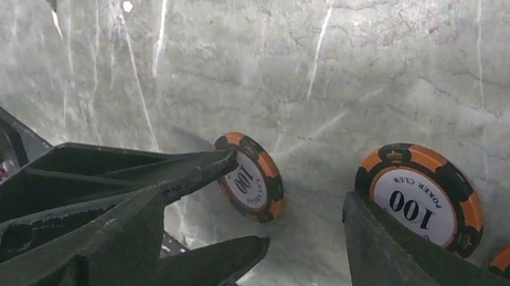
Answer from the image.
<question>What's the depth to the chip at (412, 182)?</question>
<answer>13.6 centimeters.</answer>
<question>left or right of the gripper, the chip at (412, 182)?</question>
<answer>Right.</answer>
